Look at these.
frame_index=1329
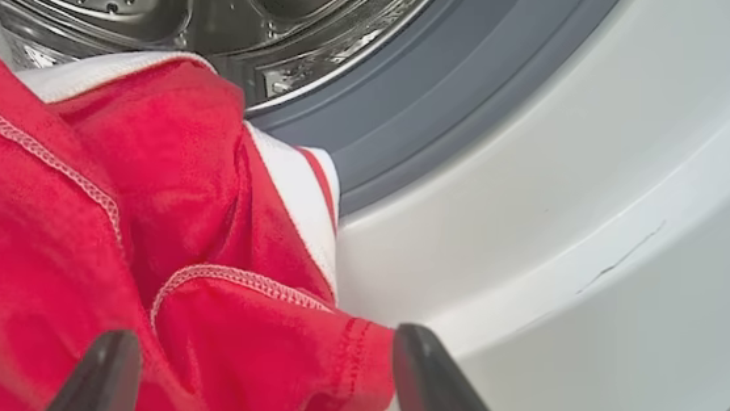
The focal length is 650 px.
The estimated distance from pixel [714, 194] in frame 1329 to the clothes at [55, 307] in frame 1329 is 21.4 centimeters.
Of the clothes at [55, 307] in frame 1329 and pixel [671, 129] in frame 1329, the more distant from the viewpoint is pixel [671, 129] in frame 1329.
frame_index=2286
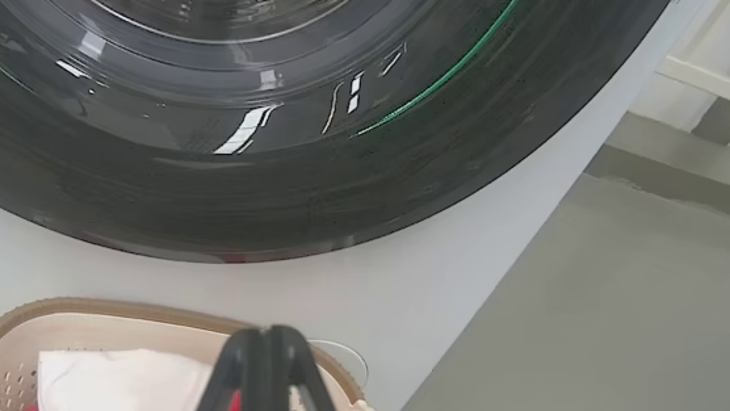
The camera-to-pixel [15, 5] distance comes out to 34.2 centimeters.
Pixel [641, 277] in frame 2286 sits 112.3 centimeters from the camera.
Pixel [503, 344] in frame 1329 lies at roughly 26.5 centimeters from the camera.
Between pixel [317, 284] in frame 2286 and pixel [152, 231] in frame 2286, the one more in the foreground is pixel [152, 231] in frame 2286.
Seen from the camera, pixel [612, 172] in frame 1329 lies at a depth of 23.6 centimeters.
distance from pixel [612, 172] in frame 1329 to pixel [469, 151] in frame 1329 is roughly 5.0 centimeters
